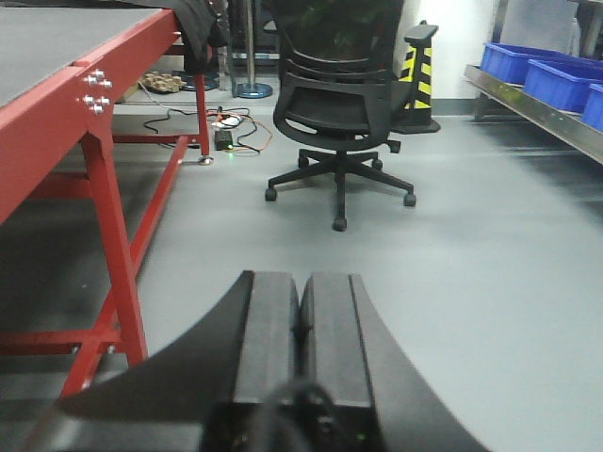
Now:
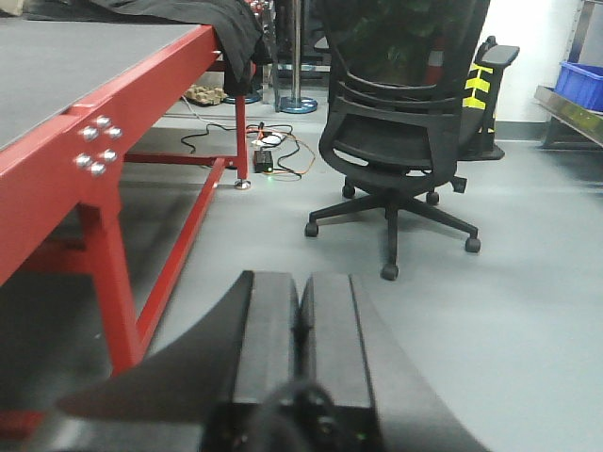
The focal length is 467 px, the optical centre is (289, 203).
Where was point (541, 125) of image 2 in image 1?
[472, 101]
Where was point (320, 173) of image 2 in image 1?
[277, 149]
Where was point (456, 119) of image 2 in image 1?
[388, 87]
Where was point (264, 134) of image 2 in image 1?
[223, 116]
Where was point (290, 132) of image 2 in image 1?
[247, 114]
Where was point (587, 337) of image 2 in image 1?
[501, 264]
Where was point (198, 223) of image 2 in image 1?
[168, 190]
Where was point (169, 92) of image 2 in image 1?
[142, 61]
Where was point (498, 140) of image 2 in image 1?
[435, 116]
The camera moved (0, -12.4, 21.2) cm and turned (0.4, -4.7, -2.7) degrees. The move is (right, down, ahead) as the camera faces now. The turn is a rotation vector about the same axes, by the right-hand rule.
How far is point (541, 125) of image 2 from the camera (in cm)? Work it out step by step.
Match in image 1: (472, 101)
Lens distortion: small
Corrected for the turn = (472, 101) rotated by (-0.4, 4.7, 2.7) degrees = (522, 111)
Disparity in x = 522 - 541 = -19 px
Pixels from centre = 522 - 289 = 233 px
Depth = (focal length * move right - pixels from centre * move ahead) / disparity = (467 * 0 - 233 * 21.2) / (-19) = (0 - 4939.6) / (-19) = -4939.6 / (-19) = 260.0 cm
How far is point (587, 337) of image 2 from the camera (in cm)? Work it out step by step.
Match in image 1: (501, 264)
Lens distortion: small
Corrected for the turn = (501, 264) rotated by (-0.4, 4.7, 2.7) degrees = (546, 281)
Disparity in y = 281 - 337 = -56 px
Pixels from centre = 281 - 203 = 78 px
Depth = (focal length * move down - pixels from centre * move ahead) / disparity = (467 * (-12.4) - 78 * 21.2) / (-56) = (-5790.8 - 1653.6) / (-56) = -7444.4 / (-56) = 132.9 cm
